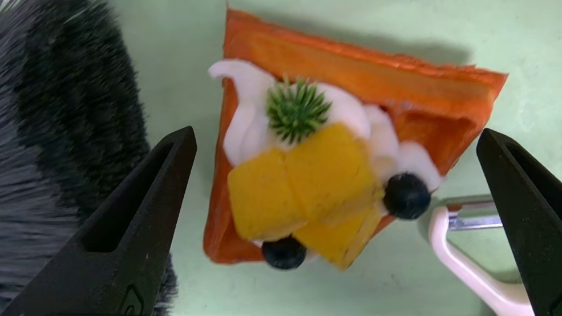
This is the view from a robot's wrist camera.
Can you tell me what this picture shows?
A close-up view between two dark gripper fingers shows an orange-brown toy pastry with white cream, yellow chunks, dark round berries and a green sprig on a pale surface, with a dark fuzzy item to the left and part of a pale pink and metal object to the right.
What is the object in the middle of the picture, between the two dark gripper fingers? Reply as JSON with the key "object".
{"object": "toy pastry with fruit toppings"}
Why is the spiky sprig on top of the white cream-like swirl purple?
The spiky sprig is actually green, not purple.
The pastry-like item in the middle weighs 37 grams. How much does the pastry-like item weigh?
It weighs 37 grams.
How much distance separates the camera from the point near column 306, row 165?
9.1 cm
